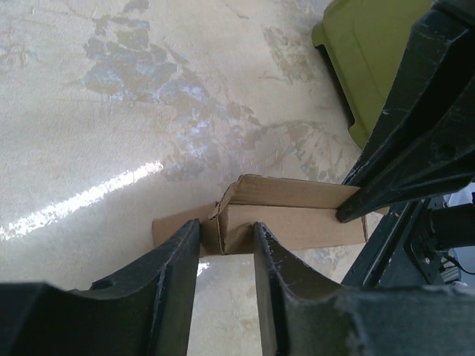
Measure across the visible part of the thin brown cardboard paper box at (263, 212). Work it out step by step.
Physical span ≈ 12.4 cm
Endpoints: (154, 220), (335, 207)
Span in pixels = √((335 − 154)² + (220 − 207)²) = 181 px
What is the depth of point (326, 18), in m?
0.396
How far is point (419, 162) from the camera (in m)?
0.149
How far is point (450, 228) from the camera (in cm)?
42.6
